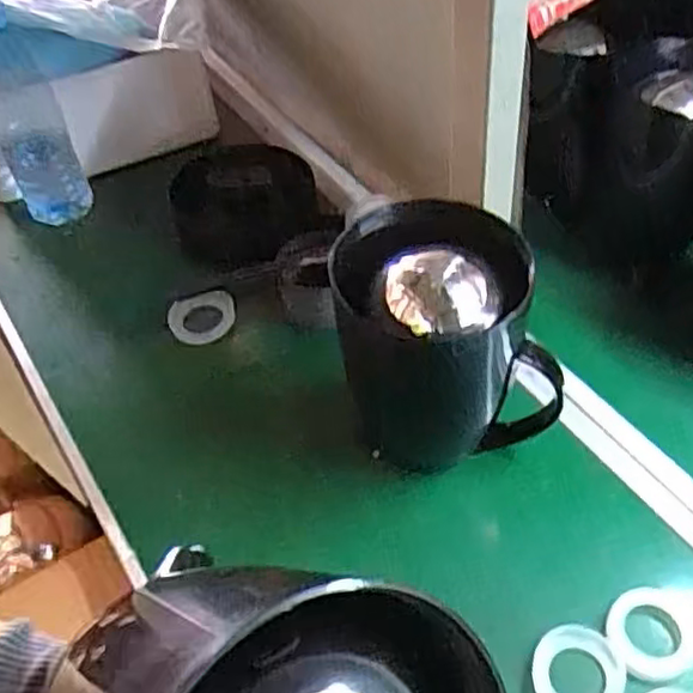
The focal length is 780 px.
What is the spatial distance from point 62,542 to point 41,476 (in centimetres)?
8.6

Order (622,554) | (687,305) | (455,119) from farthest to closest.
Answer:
(455,119) → (687,305) → (622,554)

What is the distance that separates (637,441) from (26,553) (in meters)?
0.504

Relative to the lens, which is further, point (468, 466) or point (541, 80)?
point (541, 80)

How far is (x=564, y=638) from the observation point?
1.670ft

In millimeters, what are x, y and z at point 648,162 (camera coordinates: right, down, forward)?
(286, -174, 705)

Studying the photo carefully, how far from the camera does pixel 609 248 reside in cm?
72.4

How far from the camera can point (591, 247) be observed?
29.36 inches

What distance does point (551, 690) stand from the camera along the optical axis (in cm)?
49.2

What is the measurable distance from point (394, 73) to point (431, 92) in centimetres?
4.8

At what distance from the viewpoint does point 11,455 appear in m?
0.756

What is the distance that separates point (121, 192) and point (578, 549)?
0.612 metres

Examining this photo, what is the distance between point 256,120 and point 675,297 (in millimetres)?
569

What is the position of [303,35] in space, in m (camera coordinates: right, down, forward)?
(-0.045, -0.351, 0.887)

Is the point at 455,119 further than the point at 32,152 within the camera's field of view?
Yes

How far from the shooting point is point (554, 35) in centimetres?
77.6

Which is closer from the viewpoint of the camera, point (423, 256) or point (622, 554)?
point (423, 256)

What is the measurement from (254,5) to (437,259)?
49.7 centimetres

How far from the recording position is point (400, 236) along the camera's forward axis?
0.540 metres

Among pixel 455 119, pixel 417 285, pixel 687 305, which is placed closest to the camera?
pixel 417 285

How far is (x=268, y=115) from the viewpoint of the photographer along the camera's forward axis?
0.971 m

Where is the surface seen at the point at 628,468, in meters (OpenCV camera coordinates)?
(0.218, 0.094, 0.580)

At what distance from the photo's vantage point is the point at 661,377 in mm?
683
